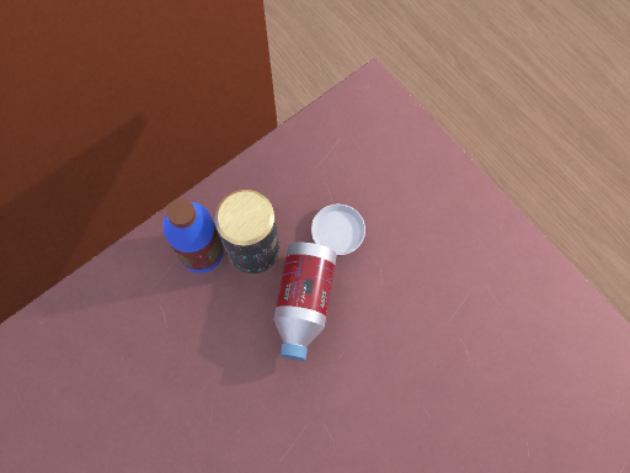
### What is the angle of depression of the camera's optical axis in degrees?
~71 deg.

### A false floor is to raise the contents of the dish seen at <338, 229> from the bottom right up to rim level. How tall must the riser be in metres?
~0.009 meters.

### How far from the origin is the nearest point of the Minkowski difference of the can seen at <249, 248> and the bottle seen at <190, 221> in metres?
~0.005 meters.

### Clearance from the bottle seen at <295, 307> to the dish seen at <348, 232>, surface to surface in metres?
~0.005 meters.

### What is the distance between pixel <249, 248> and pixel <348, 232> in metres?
~0.165 meters.

